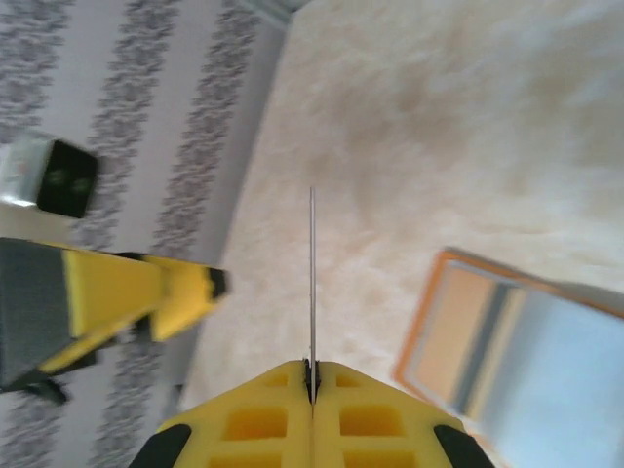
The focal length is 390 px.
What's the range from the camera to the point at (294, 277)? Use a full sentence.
The camera depth at the point at (294, 277) is 45.2 centimeters.
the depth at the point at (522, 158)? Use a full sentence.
The point at (522, 158) lies at roughly 25.3 centimeters from the camera.
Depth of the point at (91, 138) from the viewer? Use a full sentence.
Relative to the camera, the point at (91, 138) sits at a depth of 58.6 centimeters.
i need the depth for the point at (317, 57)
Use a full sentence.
The distance between the camera and the point at (317, 57) comes out to 53.7 centimeters.
